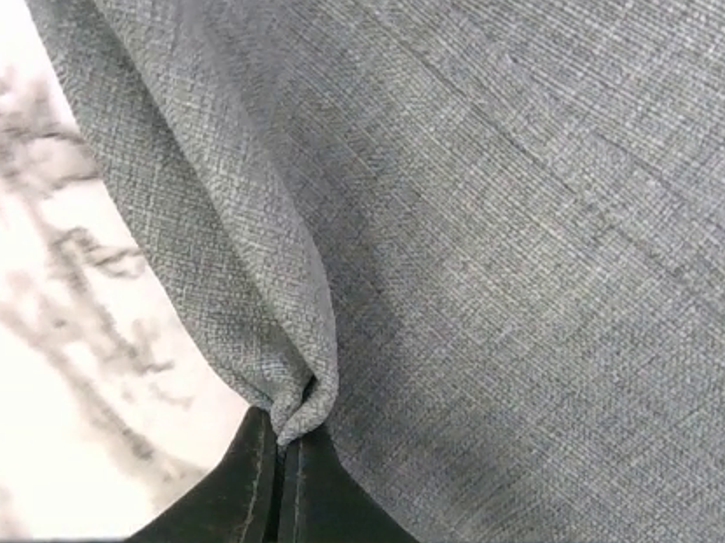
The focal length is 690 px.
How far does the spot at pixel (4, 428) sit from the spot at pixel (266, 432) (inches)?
5.8 inches
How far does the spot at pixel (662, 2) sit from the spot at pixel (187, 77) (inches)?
3.3 inches
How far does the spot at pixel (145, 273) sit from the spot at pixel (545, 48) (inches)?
4.5 inches
